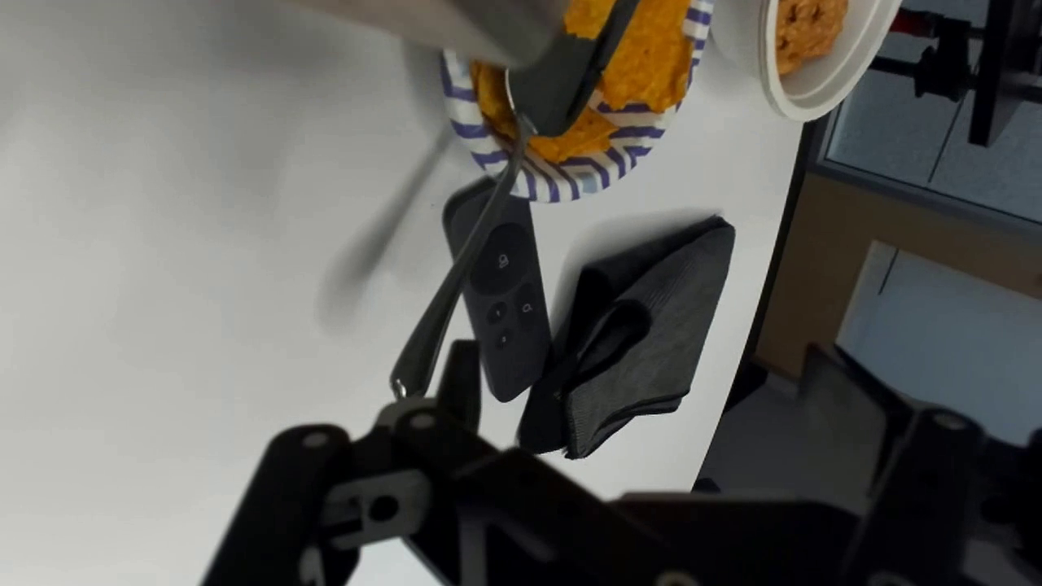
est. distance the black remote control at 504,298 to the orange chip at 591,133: 9.5 centimetres.
